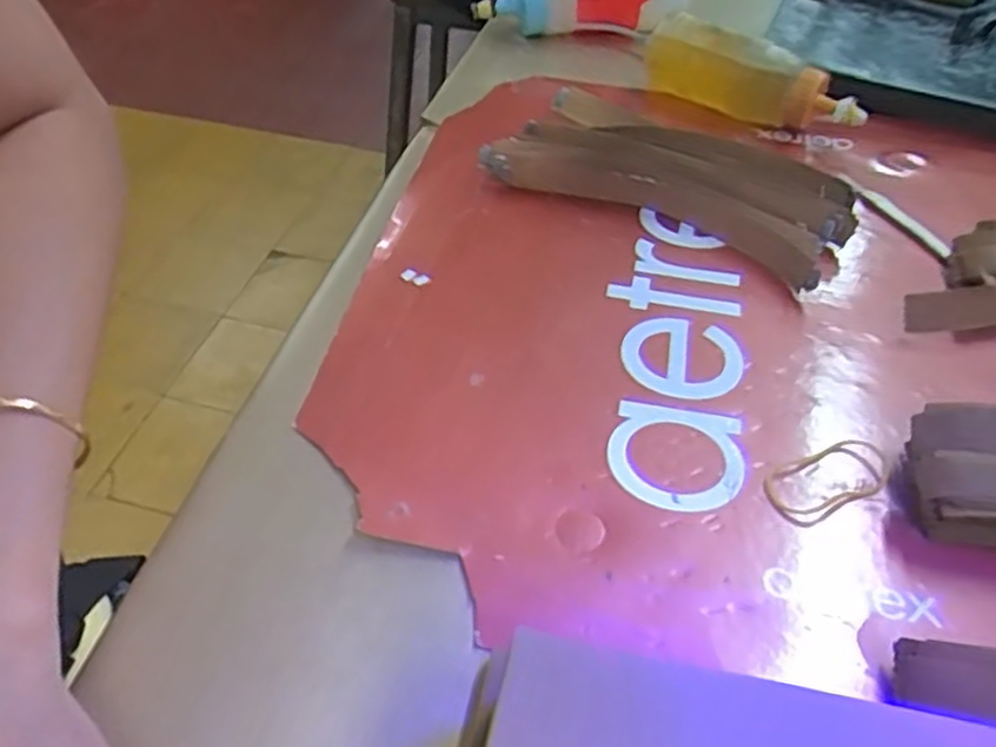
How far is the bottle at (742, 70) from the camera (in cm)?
52.6
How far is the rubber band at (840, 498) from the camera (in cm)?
32.4
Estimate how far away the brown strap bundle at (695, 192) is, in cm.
45.1
